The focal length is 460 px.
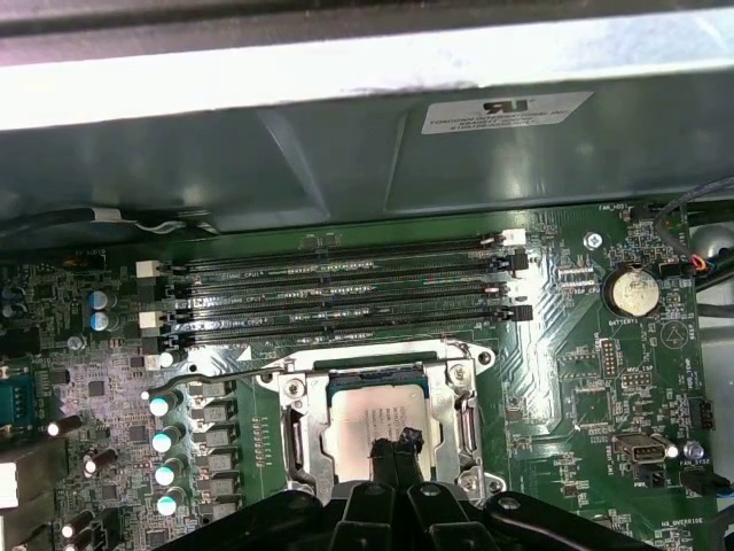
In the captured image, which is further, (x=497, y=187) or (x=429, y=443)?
(x=429, y=443)

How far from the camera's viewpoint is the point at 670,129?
0.107 m

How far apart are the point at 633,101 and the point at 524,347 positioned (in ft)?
0.424

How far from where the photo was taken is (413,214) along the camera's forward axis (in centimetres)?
18.8

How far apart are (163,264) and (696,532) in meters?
0.256

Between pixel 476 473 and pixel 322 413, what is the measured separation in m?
0.070

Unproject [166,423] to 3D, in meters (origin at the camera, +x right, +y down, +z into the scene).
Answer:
(-0.087, 0.062, 0.198)

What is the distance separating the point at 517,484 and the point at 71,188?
200 mm

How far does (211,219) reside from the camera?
0.177 m

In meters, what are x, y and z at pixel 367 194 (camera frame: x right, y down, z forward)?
(0.001, -0.028, 0.148)

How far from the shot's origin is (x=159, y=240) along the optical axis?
0.197 metres

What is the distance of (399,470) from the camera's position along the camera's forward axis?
0.131 m

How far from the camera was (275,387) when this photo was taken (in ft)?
0.648

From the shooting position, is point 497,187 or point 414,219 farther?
point 414,219

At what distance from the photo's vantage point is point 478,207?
7.32 inches

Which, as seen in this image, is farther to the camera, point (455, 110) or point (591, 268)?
point (591, 268)

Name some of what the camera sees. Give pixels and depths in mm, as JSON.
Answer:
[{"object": "socket", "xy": [379, 364], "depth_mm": 195}, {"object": "motherboard", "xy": [572, 378], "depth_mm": 198}, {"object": "cpu", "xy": [364, 423], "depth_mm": 190}]

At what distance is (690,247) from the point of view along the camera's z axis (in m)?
0.216
